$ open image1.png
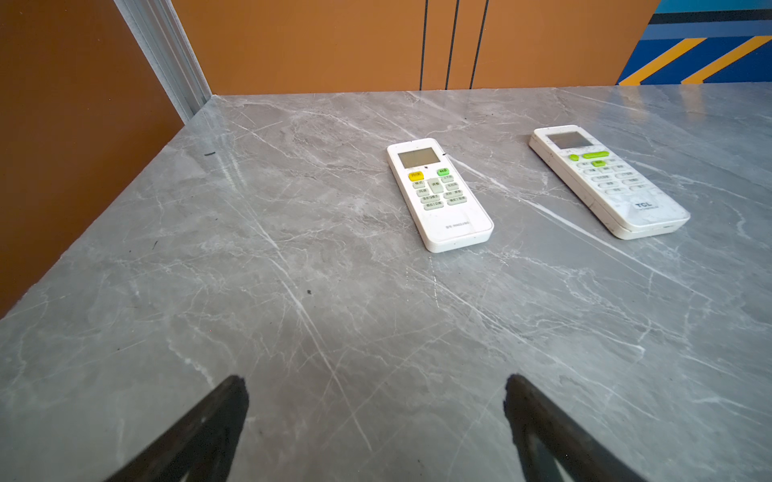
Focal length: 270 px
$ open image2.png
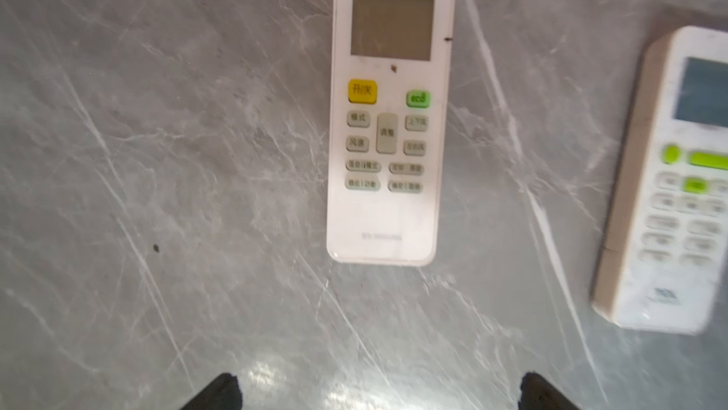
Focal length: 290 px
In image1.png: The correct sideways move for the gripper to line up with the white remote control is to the right.
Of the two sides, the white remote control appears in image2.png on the right.
